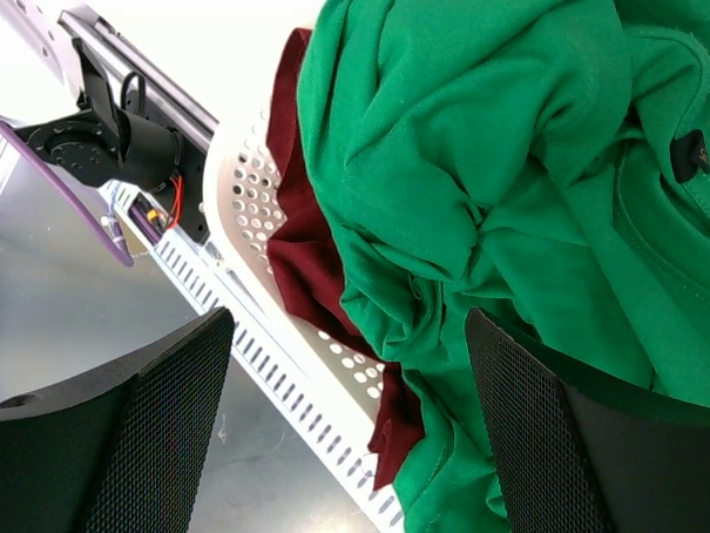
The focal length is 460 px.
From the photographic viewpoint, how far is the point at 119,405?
3.15 inches

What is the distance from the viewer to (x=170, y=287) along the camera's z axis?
44.5 cm

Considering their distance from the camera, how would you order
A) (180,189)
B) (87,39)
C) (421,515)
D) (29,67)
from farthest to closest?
(87,39)
(180,189)
(29,67)
(421,515)

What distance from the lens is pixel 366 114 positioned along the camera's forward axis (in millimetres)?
180

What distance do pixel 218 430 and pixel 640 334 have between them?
0.35m

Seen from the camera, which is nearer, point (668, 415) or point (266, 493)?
point (668, 415)

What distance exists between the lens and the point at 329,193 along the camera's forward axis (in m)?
0.23

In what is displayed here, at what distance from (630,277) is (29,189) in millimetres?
669

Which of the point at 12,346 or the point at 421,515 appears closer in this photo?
the point at 421,515

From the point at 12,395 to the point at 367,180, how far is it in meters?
0.59

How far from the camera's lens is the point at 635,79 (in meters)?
0.15

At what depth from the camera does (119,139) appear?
1.210ft

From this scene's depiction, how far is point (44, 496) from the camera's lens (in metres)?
0.06

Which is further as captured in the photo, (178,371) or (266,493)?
(266,493)

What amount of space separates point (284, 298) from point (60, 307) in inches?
14.99

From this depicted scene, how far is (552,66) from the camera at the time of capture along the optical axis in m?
0.14

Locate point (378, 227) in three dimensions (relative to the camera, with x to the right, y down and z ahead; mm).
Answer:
(10, -17, 198)

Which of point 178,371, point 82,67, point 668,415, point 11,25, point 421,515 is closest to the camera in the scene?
point 668,415

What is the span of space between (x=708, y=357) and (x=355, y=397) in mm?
160

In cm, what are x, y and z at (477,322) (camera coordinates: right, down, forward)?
(3.7, 1.7, 14.1)

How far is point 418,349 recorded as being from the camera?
0.24m

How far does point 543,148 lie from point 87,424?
0.16 metres

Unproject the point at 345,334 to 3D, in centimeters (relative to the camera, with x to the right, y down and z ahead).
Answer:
(-0.6, 4.2, 28.5)
